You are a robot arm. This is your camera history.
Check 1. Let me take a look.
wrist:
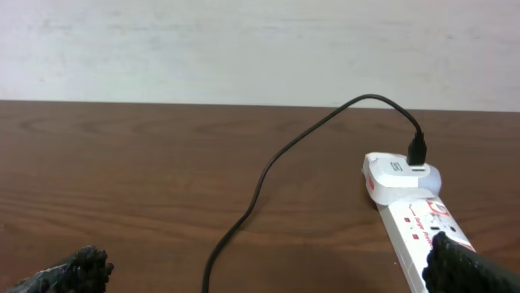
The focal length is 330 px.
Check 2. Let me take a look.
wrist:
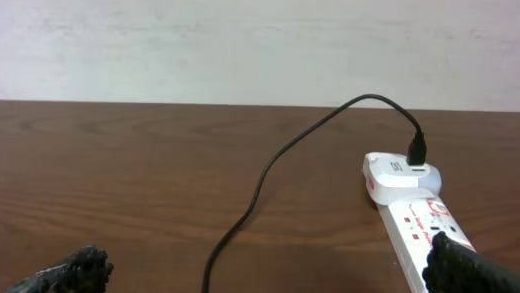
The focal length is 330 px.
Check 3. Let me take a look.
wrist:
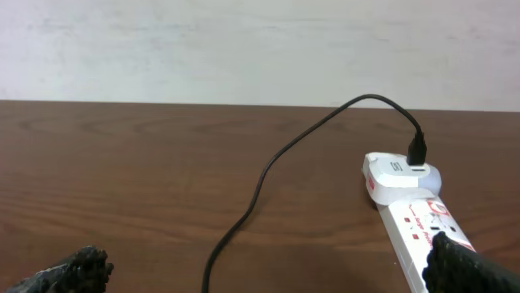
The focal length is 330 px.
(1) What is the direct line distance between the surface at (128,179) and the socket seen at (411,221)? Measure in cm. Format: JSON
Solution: {"answer_cm": 33.2}
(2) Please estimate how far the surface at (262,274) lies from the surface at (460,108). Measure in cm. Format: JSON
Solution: {"answer_cm": 52.7}
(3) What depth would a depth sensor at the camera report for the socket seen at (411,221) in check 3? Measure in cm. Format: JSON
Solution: {"answer_cm": 31.2}
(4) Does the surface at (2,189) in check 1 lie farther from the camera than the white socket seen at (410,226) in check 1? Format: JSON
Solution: {"answer": true}
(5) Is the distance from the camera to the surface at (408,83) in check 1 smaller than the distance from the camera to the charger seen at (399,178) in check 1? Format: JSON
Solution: {"answer": false}
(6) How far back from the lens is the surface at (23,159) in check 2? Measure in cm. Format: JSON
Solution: {"answer_cm": 45.3}
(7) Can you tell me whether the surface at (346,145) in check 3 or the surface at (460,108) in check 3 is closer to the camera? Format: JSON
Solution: {"answer": "surface at (346,145) in check 3"}
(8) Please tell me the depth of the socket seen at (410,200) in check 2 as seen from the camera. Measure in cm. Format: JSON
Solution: {"answer_cm": 33.0}
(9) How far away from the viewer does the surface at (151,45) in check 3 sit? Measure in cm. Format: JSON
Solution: {"answer_cm": 57.5}
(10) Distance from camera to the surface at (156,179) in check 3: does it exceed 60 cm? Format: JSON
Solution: {"answer": false}
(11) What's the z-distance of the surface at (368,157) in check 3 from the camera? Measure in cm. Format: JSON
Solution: {"answer_cm": 37.6}
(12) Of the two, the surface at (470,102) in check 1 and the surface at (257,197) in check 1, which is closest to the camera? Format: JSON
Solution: {"answer": "surface at (257,197) in check 1"}
